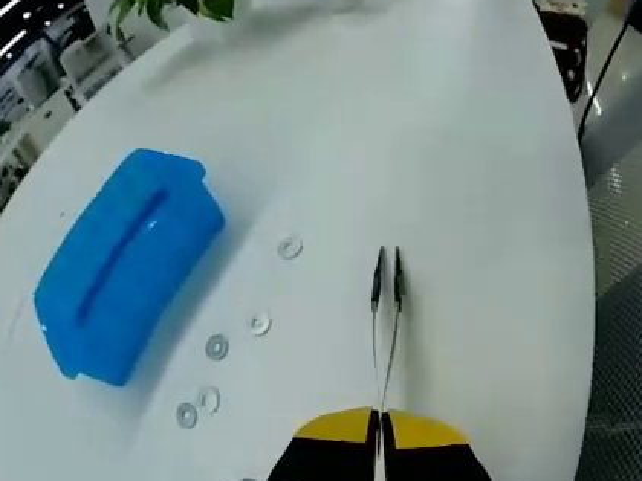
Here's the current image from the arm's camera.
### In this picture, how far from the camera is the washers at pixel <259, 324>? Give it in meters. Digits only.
0.188

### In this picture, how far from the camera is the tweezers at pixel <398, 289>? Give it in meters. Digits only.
0.173

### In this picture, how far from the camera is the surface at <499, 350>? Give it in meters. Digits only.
0.142

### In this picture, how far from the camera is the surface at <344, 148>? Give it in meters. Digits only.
0.256

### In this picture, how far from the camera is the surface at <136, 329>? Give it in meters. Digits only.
0.190

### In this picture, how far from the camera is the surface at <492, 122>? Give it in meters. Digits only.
0.236

